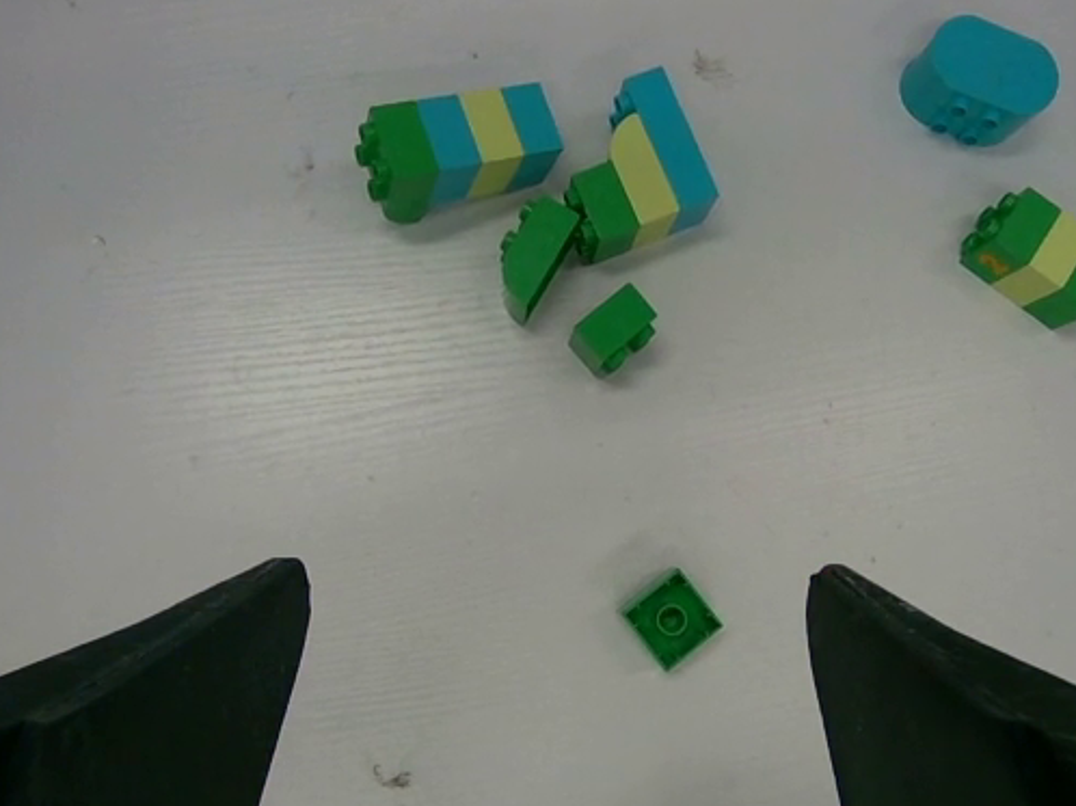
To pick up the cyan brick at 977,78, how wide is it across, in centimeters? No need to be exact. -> The width across the cyan brick at 977,78 works out to 6 centimeters.
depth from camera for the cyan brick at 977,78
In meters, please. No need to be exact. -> Looking through the camera, the cyan brick at 977,78 is about 0.38 meters away.
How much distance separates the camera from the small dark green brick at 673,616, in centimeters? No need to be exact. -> From the viewpoint of this photo, the small dark green brick at 673,616 is 36 centimeters away.
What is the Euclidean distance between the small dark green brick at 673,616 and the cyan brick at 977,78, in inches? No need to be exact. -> The small dark green brick at 673,616 and the cyan brick at 977,78 are 11 inches apart.
